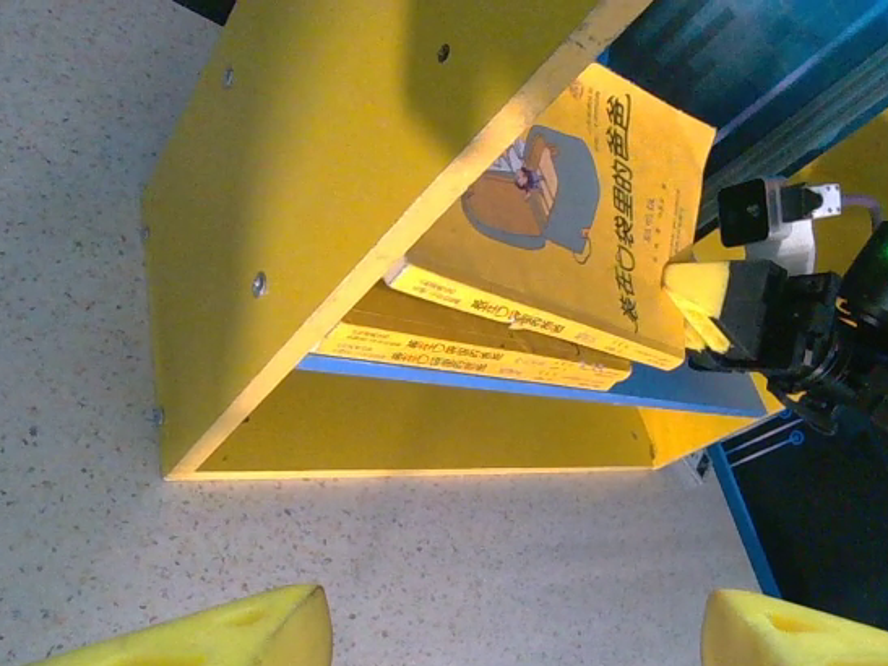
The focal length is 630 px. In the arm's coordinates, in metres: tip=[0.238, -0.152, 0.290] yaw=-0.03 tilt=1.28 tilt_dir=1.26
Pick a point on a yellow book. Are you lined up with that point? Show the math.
Yellow book: pixel (556, 247)
Where the gripper would land if lowered straight down: below the image
Offset right in the image: about 0.077 m
Offset up in the image: about 0.210 m
Image right, in the arm's axes = (cos(yaw), sin(yaw)) = (cos(-0.03), sin(-0.03)) = (1.000, -0.030)
Image up, in the arm's axes = (-sin(yaw), cos(yaw)) = (0.030, 1.000)
Move = offset right * image right + offset up * image up = 0.077 * (1.000, -0.030) + 0.210 * (0.030, 1.000) = (0.083, 0.208) m
Goal = tip + move = (0.238, -0.152) + (0.083, 0.208) = (0.321, 0.056) m
Distance to move = sqrt(0.083^2 + 0.208^2) = 0.224 m
Lined up (within 0.02 m)? 0.224 >= 0.02, so no
